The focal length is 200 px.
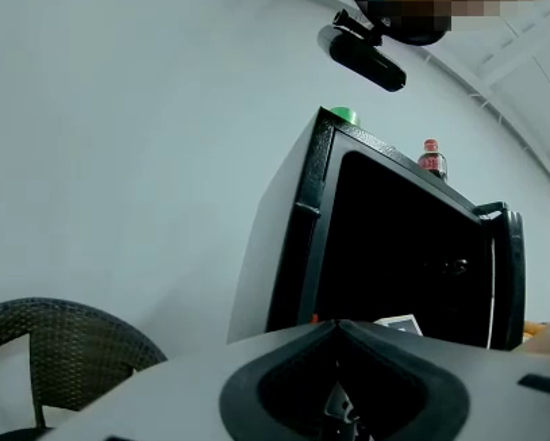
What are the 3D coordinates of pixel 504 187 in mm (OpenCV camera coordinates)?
(1935, -300, 1036)

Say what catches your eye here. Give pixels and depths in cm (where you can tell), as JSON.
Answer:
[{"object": "red-capped bottle", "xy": [430, 157], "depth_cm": 31.3}, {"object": "white wall", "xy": [126, 106]}, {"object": "wicker chair", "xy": [26, 357]}]

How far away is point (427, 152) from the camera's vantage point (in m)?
0.337

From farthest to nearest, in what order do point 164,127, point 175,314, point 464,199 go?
point 164,127 > point 175,314 > point 464,199

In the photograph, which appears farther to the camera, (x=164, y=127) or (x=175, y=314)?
(x=164, y=127)

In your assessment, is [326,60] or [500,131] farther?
[500,131]

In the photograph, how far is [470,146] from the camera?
104.3 centimetres

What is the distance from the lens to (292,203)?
16.3 centimetres

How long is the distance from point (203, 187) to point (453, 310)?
82.6 cm

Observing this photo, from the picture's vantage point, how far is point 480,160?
1036mm

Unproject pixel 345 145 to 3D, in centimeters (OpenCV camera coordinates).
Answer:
(6.7, -7.6, 18.6)

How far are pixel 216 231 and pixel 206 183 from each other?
18.6cm

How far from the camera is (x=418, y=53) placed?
1.177 metres

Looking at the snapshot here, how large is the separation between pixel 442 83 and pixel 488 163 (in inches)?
31.72

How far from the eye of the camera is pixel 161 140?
768 mm

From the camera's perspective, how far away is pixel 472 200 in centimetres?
94.9

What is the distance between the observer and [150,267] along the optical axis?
700 millimetres

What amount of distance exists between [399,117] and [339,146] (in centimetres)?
116.9
